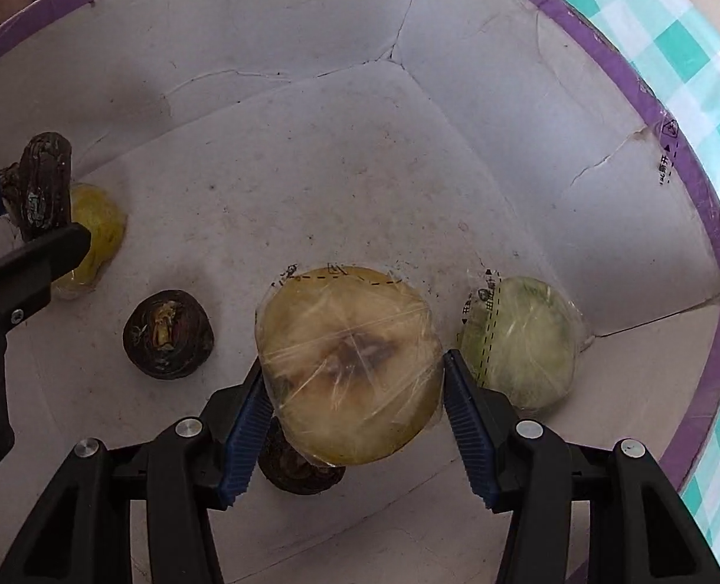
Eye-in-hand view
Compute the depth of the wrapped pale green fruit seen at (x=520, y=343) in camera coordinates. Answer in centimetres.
14.7 cm
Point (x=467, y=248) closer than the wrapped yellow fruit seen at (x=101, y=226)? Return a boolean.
false
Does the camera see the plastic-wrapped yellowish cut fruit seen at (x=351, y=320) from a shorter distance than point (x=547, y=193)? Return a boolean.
true
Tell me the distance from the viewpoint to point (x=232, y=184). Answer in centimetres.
18.5 cm
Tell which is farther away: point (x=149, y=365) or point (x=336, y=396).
point (x=149, y=365)
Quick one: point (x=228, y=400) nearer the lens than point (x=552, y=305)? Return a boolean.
true
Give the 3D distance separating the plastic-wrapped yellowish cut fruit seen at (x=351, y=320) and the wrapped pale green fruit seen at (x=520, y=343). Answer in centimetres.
8.4 cm
